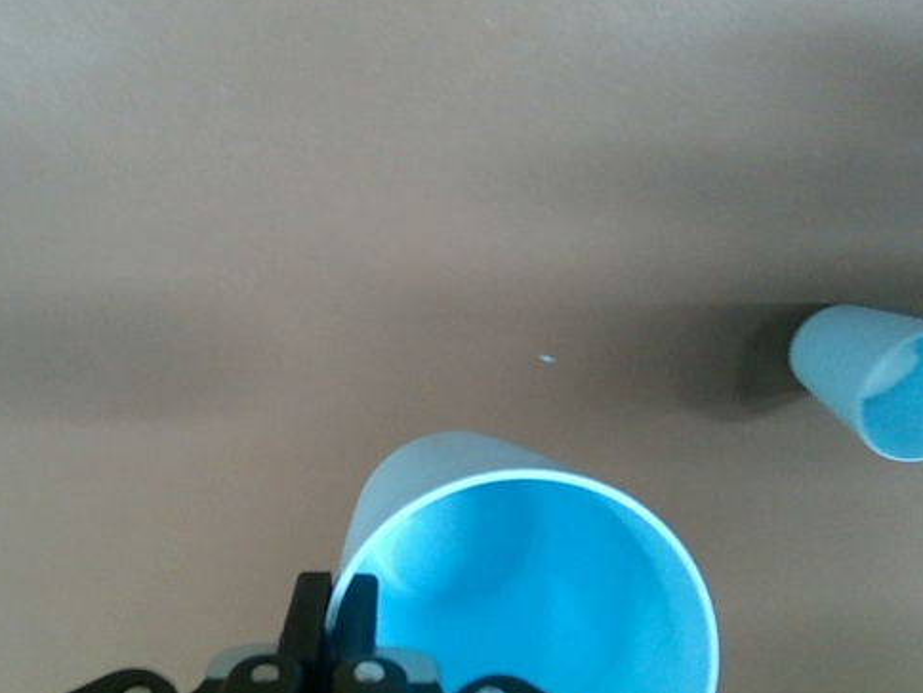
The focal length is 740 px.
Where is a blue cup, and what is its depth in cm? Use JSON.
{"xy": [902, 378], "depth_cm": 42.6}
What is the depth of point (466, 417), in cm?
46.6
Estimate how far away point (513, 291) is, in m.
0.44
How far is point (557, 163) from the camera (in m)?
0.41
